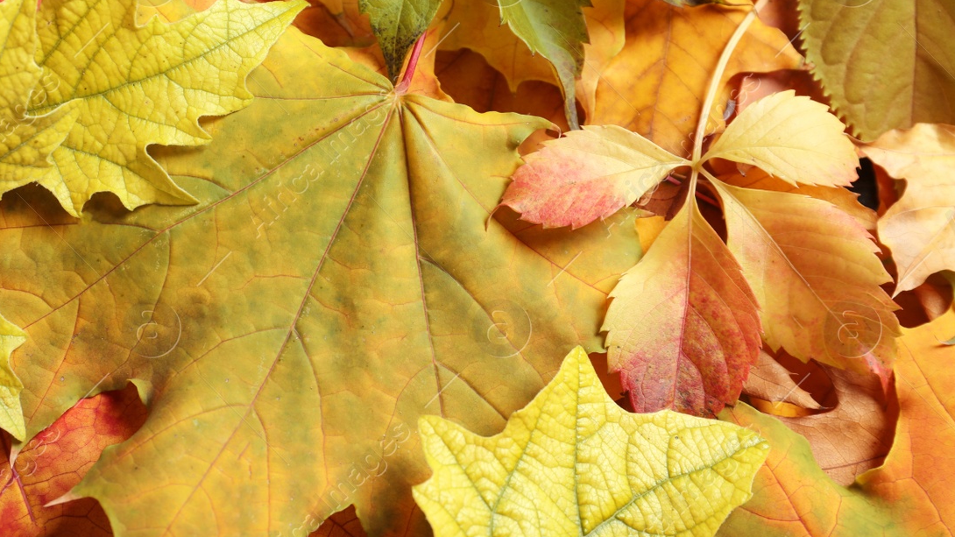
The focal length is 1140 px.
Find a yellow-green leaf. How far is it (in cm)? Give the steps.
Position in the image: (139, 81)
Opposite edges: (41, 177), (299, 1)
Size in pixels = sqrt((299 - 41)**2 + (177 - 1)**2) = 312 px
True size ~ 6.0 cm
Distance = focal length * true size / size in pixels = 1140 * 6.0 / 312 = 21.9 cm
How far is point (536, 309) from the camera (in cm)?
22.8
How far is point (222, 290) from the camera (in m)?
0.22
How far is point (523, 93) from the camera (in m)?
0.25
